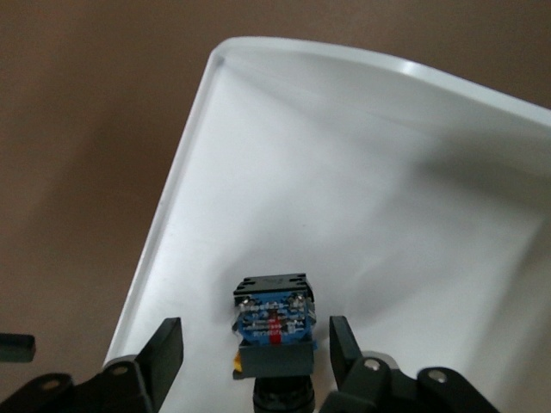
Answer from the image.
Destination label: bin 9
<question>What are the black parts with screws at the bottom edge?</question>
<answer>Gripper fingers</answer>
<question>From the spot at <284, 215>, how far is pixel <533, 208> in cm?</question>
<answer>12.5 centimeters</answer>
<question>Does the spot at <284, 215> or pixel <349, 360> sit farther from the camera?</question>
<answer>the spot at <284, 215></answer>
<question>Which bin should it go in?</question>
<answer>Bin 9</answer>
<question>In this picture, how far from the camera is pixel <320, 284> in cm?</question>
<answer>18.0 centimeters</answer>
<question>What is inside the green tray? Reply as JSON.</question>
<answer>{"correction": "The tray is white, not green", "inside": "a small device with black, blue, red and yellow parts"}</answer>
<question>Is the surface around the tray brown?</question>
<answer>Yes, the surface around it is brown.</answer>
